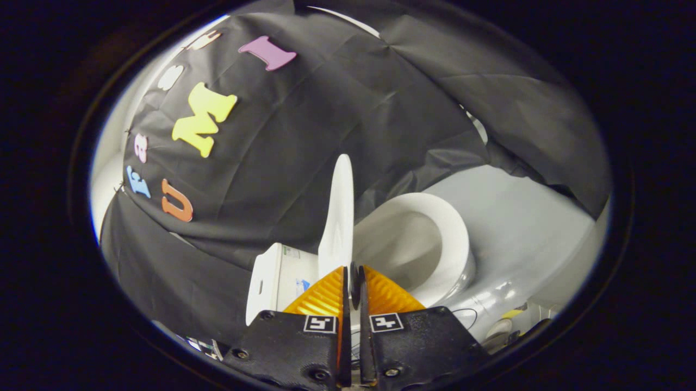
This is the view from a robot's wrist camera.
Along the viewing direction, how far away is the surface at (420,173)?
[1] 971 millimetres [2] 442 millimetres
1
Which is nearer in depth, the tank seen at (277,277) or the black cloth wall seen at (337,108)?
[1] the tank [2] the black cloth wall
1
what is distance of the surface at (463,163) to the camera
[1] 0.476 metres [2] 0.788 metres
2
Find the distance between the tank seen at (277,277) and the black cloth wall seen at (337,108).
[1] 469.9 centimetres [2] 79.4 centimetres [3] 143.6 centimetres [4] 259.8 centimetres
2
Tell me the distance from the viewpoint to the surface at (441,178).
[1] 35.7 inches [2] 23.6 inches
1
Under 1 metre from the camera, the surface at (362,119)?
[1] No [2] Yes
2
